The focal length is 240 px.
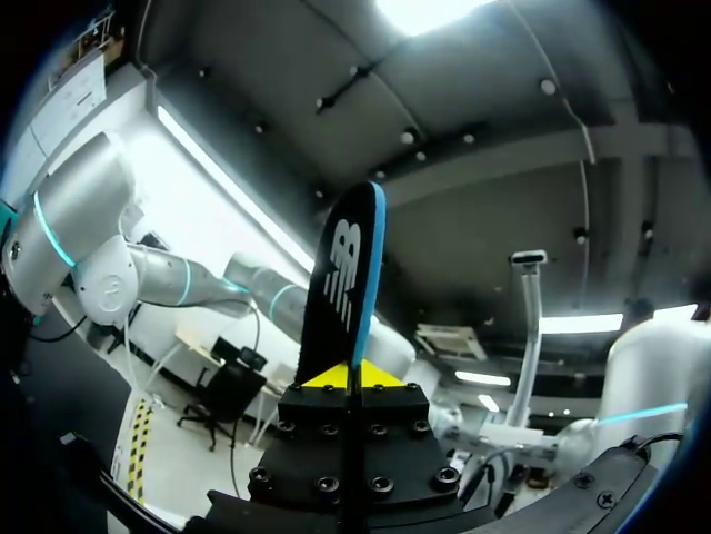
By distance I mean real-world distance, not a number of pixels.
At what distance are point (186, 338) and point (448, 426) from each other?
8.408ft

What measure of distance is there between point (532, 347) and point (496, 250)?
7.540 feet

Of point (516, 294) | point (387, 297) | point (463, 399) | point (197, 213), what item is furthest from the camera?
point (463, 399)

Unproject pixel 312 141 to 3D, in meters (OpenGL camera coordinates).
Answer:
(-0.545, 1.599, -2.492)

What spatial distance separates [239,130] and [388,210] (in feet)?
7.626

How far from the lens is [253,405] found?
100.49 inches

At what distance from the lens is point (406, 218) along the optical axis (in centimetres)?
282.5

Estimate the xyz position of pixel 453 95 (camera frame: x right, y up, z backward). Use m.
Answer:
(0.802, 1.490, -1.415)

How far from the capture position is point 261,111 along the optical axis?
2.339m

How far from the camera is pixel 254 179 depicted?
2649 mm

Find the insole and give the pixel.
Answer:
(350, 267)

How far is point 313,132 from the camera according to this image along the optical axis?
2.371m

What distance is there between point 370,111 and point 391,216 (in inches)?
53.62

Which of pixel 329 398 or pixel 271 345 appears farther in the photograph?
pixel 271 345

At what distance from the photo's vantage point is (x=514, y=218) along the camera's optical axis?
6.630 ft

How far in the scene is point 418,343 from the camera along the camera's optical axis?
4113 mm

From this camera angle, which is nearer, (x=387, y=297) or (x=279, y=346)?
(x=279, y=346)

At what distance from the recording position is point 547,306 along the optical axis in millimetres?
2543
